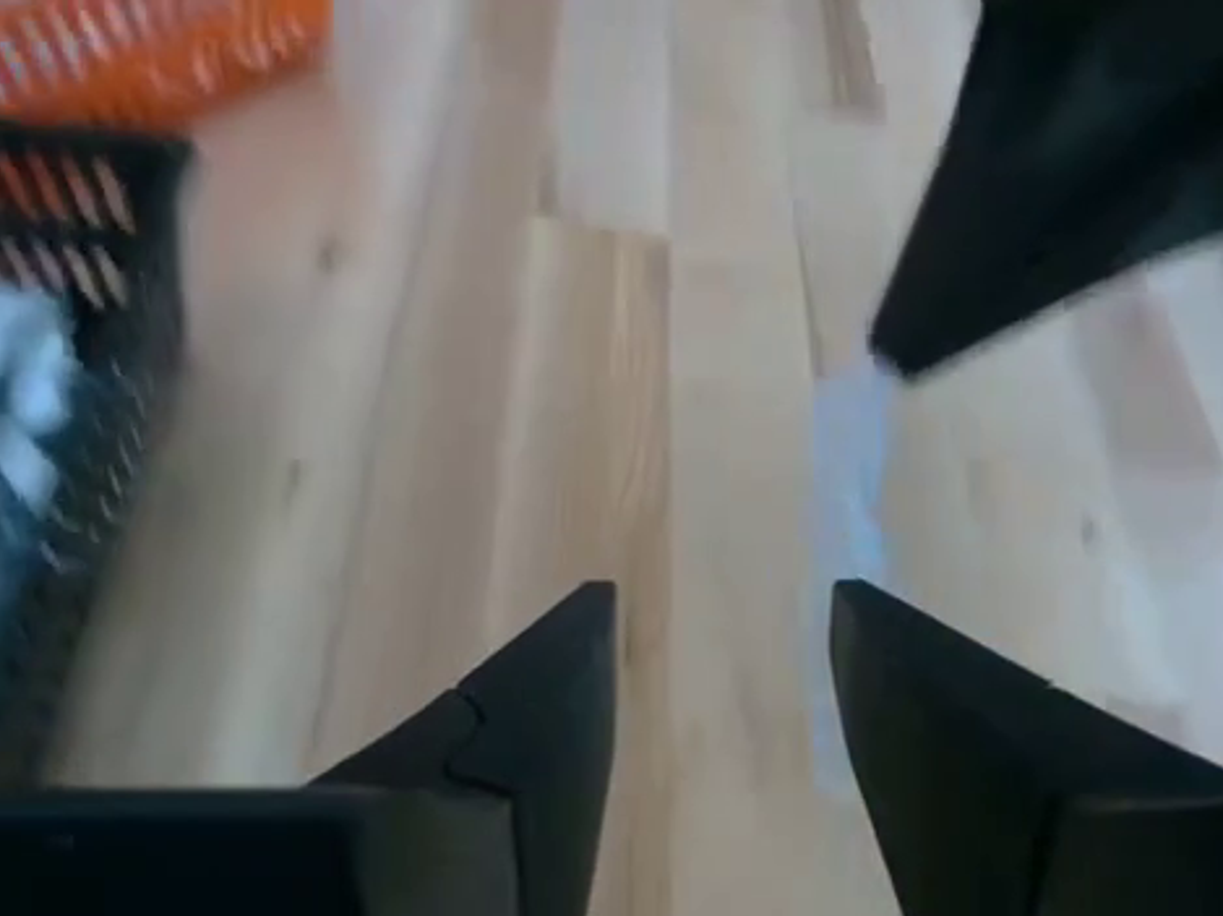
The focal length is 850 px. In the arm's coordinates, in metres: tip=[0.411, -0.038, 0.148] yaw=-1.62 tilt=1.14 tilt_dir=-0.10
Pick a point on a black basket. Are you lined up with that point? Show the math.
Black basket: at (35, 207)
Going straight down, the gripper lands at: (650, 889)
Offset right in the image ≈ -0.154 m
Offset up in the image ≈ 0.121 m
Image right, in the arm's axes = (cos(yaw), sin(yaw)) = (cos(-1.62), sin(-1.62)) = (-0.049, -0.999)
Image up, in the arm's axes = (-sin(yaw), cos(yaw)) = (0.999, -0.049)
Move = offset right × image right + offset up × image up = -0.154 × (-0.049, -0.999) + 0.121 × (0.999, -0.049) = (0.128, 0.148) m
New position = tip + move = (0.411, -0.038) + (0.128, 0.148) = (0.539, 0.110) m
Length of the move = √(0.128² + 0.148²) = 0.196 m
Lined up (within 0.02 m)? 0.196 ≥ 0.02, so no
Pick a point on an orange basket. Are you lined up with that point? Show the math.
Orange basket: at (116, 63)
Going straight down, the gripper lands at: (650, 889)
Offset right in the image ≈ -0.161 m
Offset up in the image ≈ 0.184 m
Image right, in the arm's axes = (cos(yaw), sin(yaw)) = (cos(-1.62), sin(-1.62)) = (-0.049, -0.999)
Image up, in the arm's axes = (-sin(yaw), cos(yaw)) = (0.999, -0.049)
Move = offset right × image right + offset up × image up = -0.161 × (-0.049, -0.999) + 0.184 × (0.999, -0.049) = (0.192, 0.152) m
New position = tip + move = (0.411, -0.038) + (0.192, 0.152) = (0.603, 0.114) m
Length of the move = √(0.192² + 0.152²) = 0.245 m
Lined up (within 0.02 m)? 0.245 ≥ 0.02, so no
